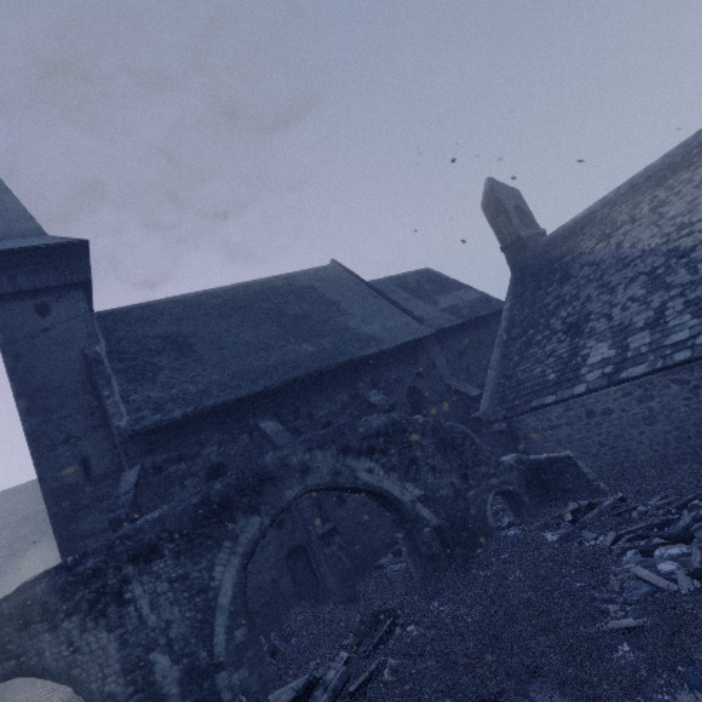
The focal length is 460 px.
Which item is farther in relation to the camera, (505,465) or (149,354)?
(149,354)

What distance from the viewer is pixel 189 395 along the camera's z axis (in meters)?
15.2

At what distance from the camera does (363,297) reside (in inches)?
886

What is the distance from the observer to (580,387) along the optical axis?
1487 cm

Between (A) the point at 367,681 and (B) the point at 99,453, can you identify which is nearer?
(A) the point at 367,681

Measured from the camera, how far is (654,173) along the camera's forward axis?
17168 millimetres

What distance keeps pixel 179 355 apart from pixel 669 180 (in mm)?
18410

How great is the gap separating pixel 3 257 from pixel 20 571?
82.2ft

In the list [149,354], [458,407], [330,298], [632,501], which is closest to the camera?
[632,501]

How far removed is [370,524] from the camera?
1621 cm

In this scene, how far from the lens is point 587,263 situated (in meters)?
17.7

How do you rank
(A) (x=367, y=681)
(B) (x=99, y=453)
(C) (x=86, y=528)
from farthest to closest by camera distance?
1. (B) (x=99, y=453)
2. (C) (x=86, y=528)
3. (A) (x=367, y=681)

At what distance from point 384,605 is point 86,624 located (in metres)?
6.74

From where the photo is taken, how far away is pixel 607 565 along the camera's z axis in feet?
29.9

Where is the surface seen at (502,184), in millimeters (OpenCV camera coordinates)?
(7310, -8062, 22615)

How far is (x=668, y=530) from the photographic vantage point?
9.55m

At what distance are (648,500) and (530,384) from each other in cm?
606

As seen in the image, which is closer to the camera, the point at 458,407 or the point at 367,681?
the point at 367,681

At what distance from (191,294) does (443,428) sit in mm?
13332

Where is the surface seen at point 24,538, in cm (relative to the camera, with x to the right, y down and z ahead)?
(-2407, 1383, 3238)

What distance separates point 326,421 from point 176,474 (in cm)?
560

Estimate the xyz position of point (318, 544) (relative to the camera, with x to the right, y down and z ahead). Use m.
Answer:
(-1.02, 5.96, 13.98)

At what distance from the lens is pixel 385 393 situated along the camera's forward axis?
61.0 feet
